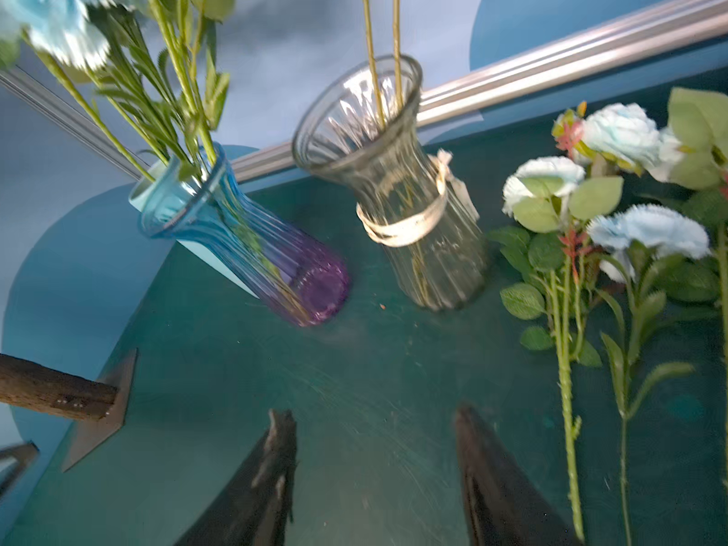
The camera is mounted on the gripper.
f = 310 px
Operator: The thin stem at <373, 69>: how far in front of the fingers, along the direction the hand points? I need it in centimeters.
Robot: 18.4 cm
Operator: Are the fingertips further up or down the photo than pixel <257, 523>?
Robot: up
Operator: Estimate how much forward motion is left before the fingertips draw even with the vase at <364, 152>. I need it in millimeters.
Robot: 130 mm
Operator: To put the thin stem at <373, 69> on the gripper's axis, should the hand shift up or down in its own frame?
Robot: up
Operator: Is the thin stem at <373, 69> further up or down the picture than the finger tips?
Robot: up
